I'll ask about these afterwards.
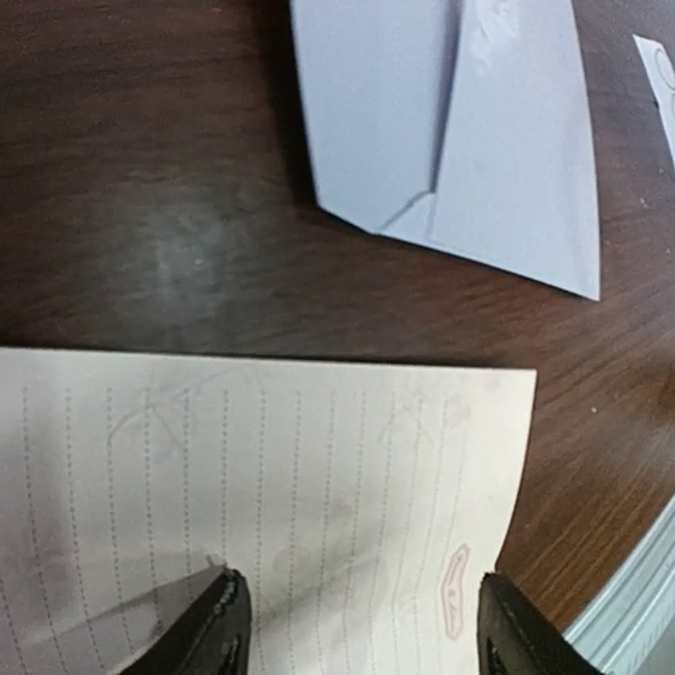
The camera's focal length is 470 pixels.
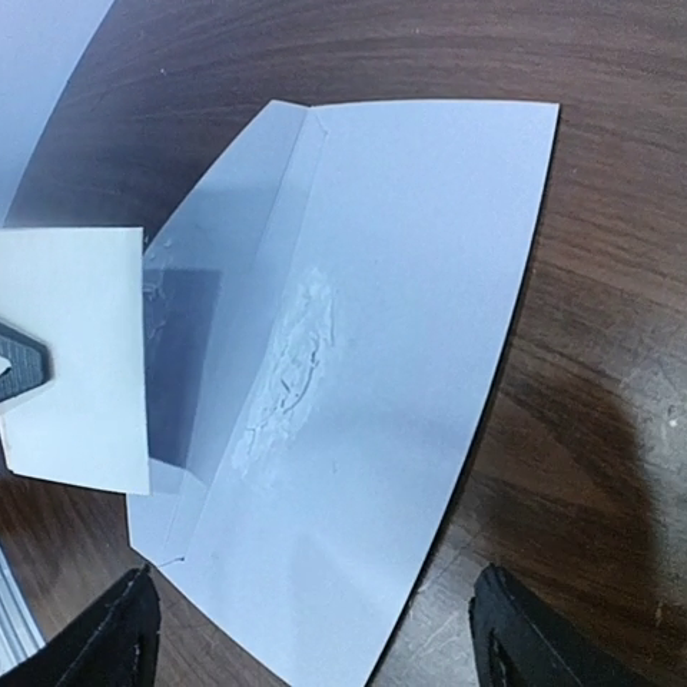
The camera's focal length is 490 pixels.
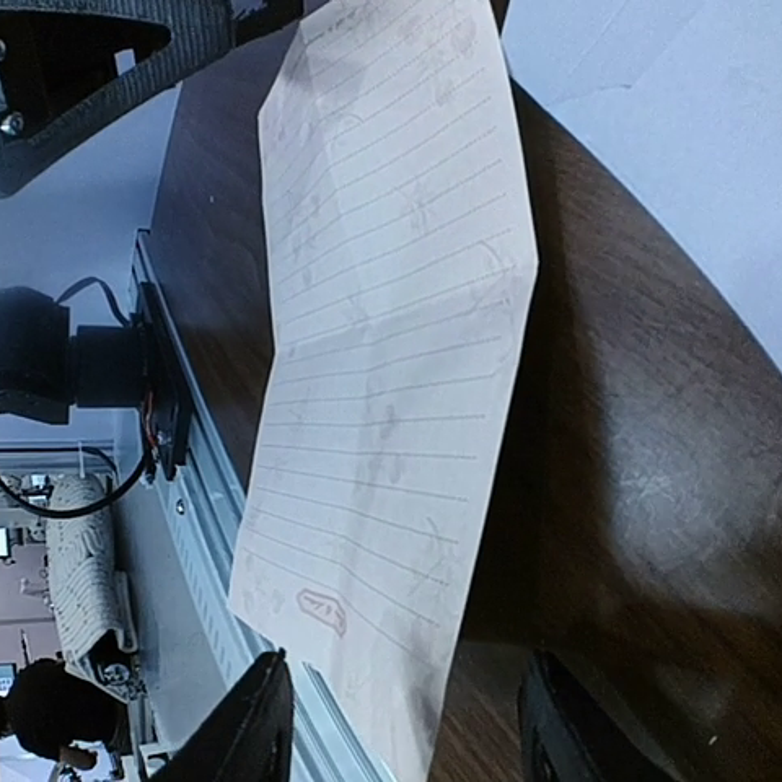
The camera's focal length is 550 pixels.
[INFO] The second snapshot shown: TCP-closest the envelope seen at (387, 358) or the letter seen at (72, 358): envelope
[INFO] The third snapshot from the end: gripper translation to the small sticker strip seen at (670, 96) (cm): right by 22.0, up by 14.8, forward by 24.8
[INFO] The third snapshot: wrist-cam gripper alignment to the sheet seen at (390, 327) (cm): left by 0.4, up by 4.3
